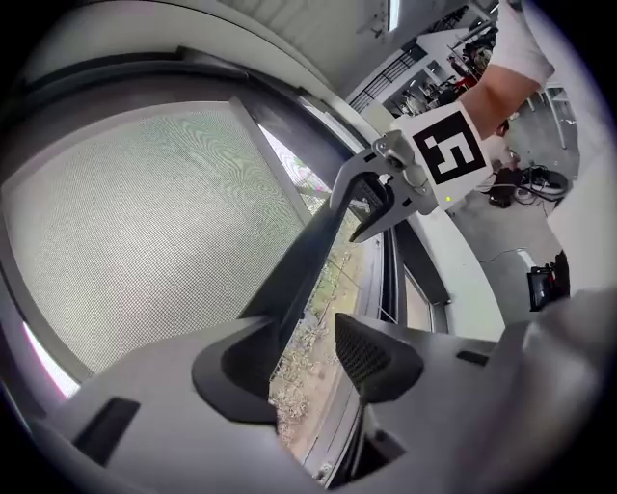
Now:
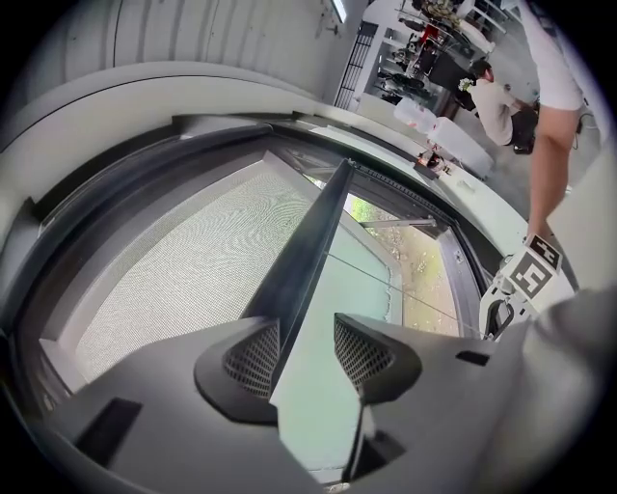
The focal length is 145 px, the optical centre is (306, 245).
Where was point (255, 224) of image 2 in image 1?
[185, 143]
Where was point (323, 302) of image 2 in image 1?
[215, 231]
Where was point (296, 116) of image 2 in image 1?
[300, 92]
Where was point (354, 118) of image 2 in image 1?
[356, 117]
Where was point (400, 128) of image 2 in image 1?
hidden
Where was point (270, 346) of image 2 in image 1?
on the gripper
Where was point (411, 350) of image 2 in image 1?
on the gripper
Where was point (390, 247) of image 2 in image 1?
hidden
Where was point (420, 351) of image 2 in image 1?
on the gripper
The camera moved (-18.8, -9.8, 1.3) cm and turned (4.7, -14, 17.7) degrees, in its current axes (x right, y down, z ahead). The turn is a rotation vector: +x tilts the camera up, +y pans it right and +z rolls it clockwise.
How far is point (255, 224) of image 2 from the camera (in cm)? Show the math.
Same point in image 1: (185, 143)
Lens distortion: too large to triangulate
Estimated depth: about 36.9 cm
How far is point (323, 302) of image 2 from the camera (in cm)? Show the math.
Same point in image 1: (215, 231)
Lens distortion: too large to triangulate
Estimated depth: about 37.1 cm
